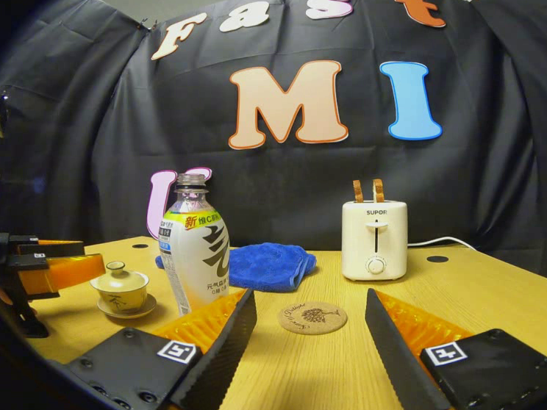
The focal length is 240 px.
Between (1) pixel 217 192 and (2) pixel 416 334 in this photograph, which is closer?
(2) pixel 416 334

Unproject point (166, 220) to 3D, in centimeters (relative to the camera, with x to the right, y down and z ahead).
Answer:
(-9.9, 1.6, 20.2)

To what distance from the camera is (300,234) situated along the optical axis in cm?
79.5

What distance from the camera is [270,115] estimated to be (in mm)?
771

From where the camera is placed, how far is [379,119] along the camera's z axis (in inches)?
25.97

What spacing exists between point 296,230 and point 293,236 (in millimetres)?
26

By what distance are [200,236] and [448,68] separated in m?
0.955

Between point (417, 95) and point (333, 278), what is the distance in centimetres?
69.8

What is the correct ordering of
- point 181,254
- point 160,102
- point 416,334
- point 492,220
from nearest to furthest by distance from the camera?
1. point 416,334
2. point 181,254
3. point 492,220
4. point 160,102

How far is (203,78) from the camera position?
2.774ft

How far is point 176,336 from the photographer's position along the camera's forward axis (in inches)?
3.45

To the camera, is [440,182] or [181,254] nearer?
[181,254]

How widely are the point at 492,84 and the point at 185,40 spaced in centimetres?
141.5

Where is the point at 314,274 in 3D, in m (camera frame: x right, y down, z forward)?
(0.096, 0.197, 0.561)

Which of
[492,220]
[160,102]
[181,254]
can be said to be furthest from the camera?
[160,102]

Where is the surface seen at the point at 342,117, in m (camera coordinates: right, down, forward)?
(0.218, -0.323, 0.700)

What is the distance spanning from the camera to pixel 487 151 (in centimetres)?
52.8

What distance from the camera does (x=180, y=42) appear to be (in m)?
0.876

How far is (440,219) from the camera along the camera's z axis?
2.034 ft

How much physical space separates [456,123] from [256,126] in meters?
0.693

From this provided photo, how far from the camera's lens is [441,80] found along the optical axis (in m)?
0.560

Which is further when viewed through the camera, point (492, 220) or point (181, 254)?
point (492, 220)

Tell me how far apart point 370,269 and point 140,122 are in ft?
3.535
